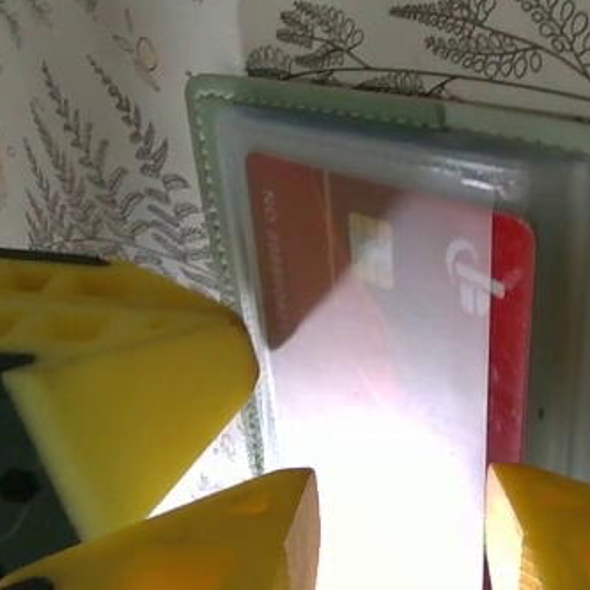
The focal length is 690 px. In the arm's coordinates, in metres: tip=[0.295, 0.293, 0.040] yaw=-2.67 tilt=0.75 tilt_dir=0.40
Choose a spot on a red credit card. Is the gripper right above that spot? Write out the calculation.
Red credit card: pixel (380, 296)
Where the gripper would land: (484, 432)
Offset right in the image ~ -0.020 m
Offset up in the image ~ 0.017 m
Image right, in the arm's axes = (cos(yaw), sin(yaw)) = (cos(-2.67), sin(-2.67)) = (-0.891, -0.454)
Image up, in the arm's axes = (-sin(yaw), cos(yaw)) = (0.454, -0.891)
Move = offset right * image right + offset up * image up = -0.020 * (-0.891, -0.454) + 0.017 * (0.454, -0.891) = (0.026, -0.006) m
Target = tip + move = (0.295, 0.293) + (0.026, -0.006) = (0.321, 0.287) m
Distance to move = sqrt(0.026**2 + (-0.006)**2) = 0.027 m
Lined up (within 0.02 m)? 0.027 >= 0.02, so no
